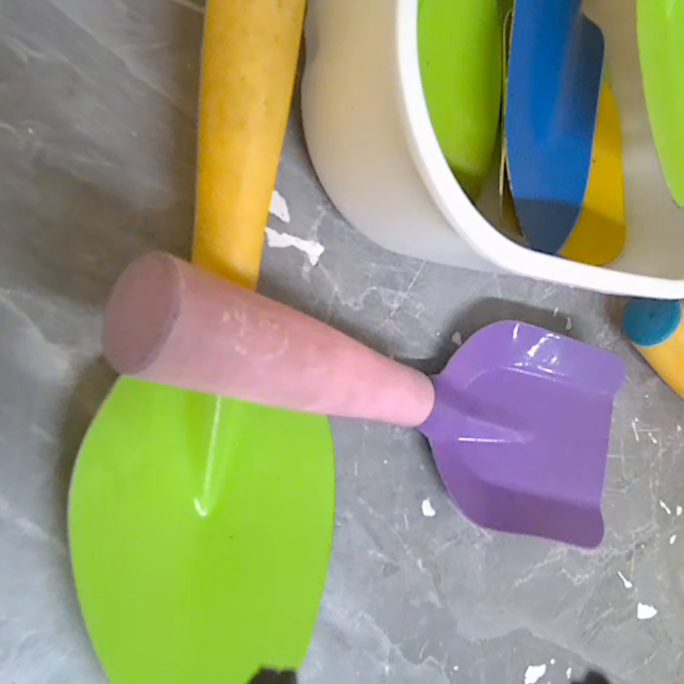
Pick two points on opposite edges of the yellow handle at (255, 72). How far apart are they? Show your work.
Real size ~ 2.3 cm
Edges: (201, 67), (293, 76)
Size in the image = sqrt((293 - 201)**2 + (76 - 67)**2) = 92 px
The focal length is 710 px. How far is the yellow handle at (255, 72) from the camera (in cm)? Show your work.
Distance from the camera = focal length * real size / size in the image = 710 * 2.3 / 92 = 17.7 cm
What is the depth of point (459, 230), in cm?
17.4
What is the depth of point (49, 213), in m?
0.17
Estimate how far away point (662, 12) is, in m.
0.22
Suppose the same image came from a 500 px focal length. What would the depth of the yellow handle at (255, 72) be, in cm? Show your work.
Distance from the camera = focal length * real size / size in the image = 500 * 2.3 / 92 = 12.5 cm
